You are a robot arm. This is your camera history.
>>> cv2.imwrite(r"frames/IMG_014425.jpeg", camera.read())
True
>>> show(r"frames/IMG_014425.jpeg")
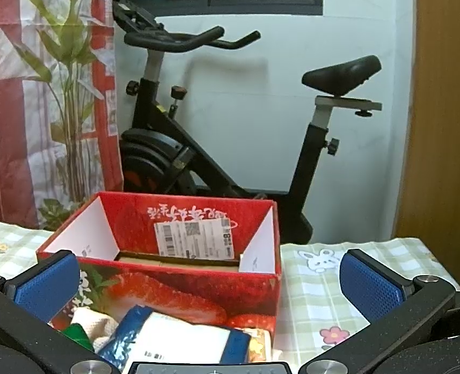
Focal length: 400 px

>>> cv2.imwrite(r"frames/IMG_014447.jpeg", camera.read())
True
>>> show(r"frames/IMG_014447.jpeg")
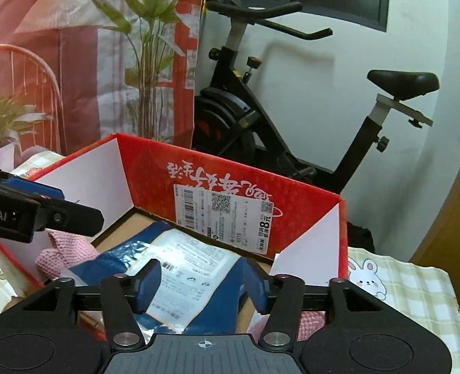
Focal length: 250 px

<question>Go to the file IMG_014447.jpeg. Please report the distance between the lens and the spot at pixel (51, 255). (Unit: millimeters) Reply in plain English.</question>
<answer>It's roughly 202 millimetres from the lens.</answer>
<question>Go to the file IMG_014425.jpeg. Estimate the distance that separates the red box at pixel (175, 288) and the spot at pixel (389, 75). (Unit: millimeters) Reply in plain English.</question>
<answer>I'd say 1178 millimetres.</answer>
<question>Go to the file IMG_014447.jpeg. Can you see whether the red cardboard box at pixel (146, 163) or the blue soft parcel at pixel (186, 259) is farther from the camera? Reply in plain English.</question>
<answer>The red cardboard box, I'd say.</answer>
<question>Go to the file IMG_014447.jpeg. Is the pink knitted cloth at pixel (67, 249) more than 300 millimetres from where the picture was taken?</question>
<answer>no</answer>
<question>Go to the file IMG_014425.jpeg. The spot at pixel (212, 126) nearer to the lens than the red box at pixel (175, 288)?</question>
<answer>no</answer>
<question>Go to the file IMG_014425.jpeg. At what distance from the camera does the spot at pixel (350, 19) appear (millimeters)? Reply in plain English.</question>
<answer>About 1294 millimetres.</answer>
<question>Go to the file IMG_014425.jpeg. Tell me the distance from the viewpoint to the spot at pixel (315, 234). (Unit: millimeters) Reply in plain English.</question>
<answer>It's roughly 1575 millimetres from the lens.</answer>
